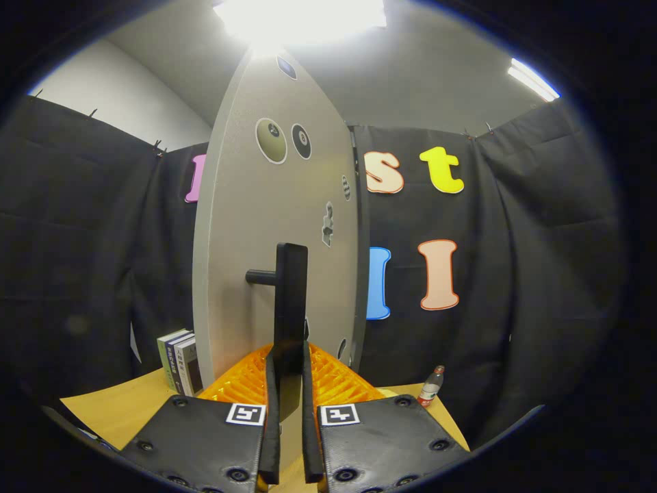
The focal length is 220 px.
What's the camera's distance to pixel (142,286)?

26.1 inches

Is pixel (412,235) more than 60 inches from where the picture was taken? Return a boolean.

false

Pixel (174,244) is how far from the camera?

28.1 inches

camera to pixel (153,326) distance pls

25.0 inches

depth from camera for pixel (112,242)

22.8 inches

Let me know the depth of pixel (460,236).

26.8 inches

